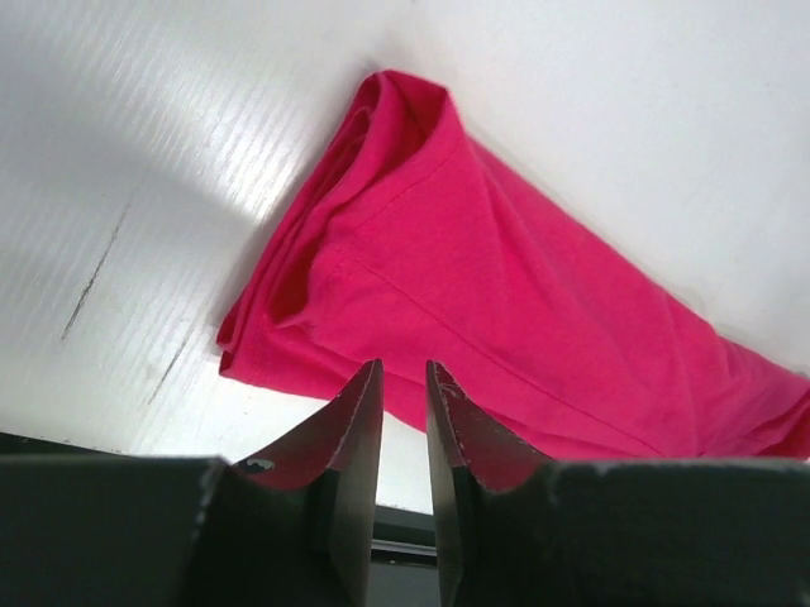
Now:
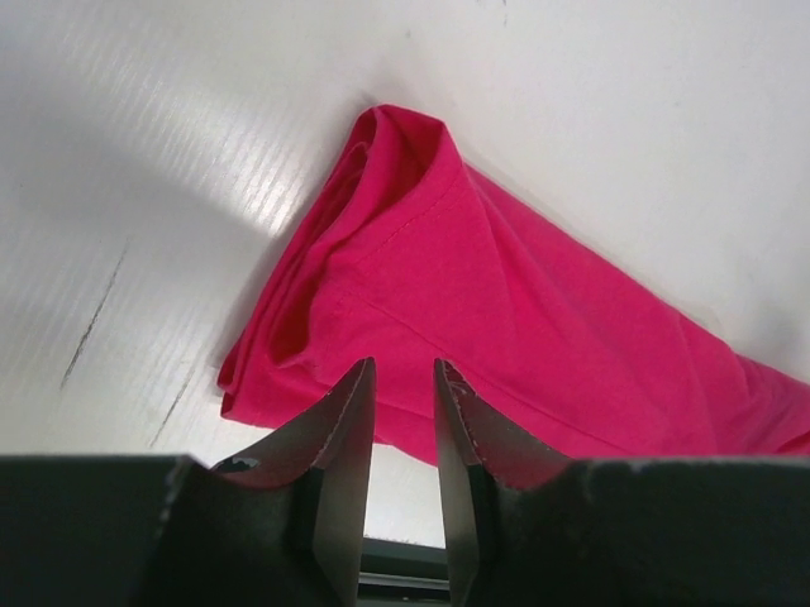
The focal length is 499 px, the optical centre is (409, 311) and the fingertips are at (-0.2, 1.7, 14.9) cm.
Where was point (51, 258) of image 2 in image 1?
[53, 211]
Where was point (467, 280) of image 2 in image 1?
[463, 249]
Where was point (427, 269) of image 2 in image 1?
[425, 237]
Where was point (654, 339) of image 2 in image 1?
[642, 317]
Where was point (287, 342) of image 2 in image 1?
[286, 303]
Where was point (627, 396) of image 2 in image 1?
[613, 372]
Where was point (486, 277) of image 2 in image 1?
[482, 247]
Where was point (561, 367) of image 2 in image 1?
[550, 340]
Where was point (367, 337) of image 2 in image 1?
[364, 301]
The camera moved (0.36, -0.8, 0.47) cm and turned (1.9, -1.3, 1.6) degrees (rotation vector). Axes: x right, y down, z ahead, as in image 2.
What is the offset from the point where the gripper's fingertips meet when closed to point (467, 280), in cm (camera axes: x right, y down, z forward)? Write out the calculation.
Match in image 1: (463, 249)
Lens distortion: small
Corrected for the turn = (463, 249) rotated by (-1.9, 1.3, -1.6) degrees = (473, 264)
Shift in y = 264 - 280 = -16 px
Pixels from centre = 264 - 311 = -47 px
Depth = (focal length * move down - pixels from centre * move ahead) / shift = (499 * (-0.8) - (-47) * 0.47) / (-16) = (-399.2 - (-22.09)) / (-16) = -377.11 / (-16) = 23.6 cm
Right of the camera = (x - centre x) * depth / focal length = (467 - 409) * 23.6 / 499 = 2.7 cm
Down from the camera = (y - centre y) * depth / focal length = (280 - 311) * 23.6 / 499 = -1.5 cm
From the fingertips = (right, down, depth) - fingertips = (2.7, -1.5, 23.6) - (-0.2, 1.7, 14.9) = (2.9, -3.2, 8.7) cm
Between the fingers? no
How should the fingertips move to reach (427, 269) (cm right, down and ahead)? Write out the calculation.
Match in image 1: (425, 237)
Lens distortion: small
Corrected for the turn = (425, 237) rotated by (-1.9, 1.3, -1.6) degrees = (434, 253)
Shift in y = 253 - 269 = -16 px
Pixels from centre = 253 - 311 = -58 px
Depth = (focal length * move down - pixels from centre * move ahead) / shift = (499 * (-0.8) - (-58) * 0.47) / (-16) = (-399.2 - (-27.26)) / (-16) = -371.94 / (-16) = 23.2 cm
Right of the camera = (x - centre x) * depth / focal length = (427 - 409) * 23.2 / 499 = 0.8 cm
Down from the camera = (y - centre y) * depth / focal length = (269 - 311) * 23.2 / 499 = -2.0 cm
From the fingertips = (right, down, depth) - fingertips = (0.8, -2.0, 23.2) - (-0.2, 1.7, 14.9) = (1.0, -3.7, 8.3) cm
Between the fingers? no
